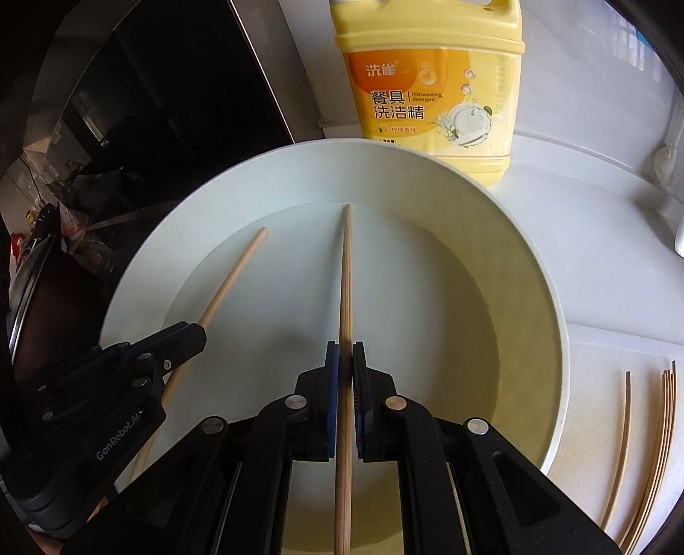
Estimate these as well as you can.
**Depth of the surface at [446, 311] minus depth of the surface at [235, 492]? [m]**
~0.110 m

**Which is at less depth: the surface at [506, 243] or the surface at [278, 71]?**
The surface at [506, 243]

**Along the viewing direction, how far away is the surface at [561, 295]? [m]**
~0.151 m

**What's the 3D distance the surface at [561, 295] to the surface at [235, 492]? [m]**
~0.224 m

**Distance from the surface at [446, 311] to the surface at [280, 73]? [m]**
~0.244 m

**Looking at this photo, what's the depth of the surface at [550, 223]? [m]**
~0.182 m

**What's the depth of the surface at [280, 73] in this frame? [m]**
~0.173 m

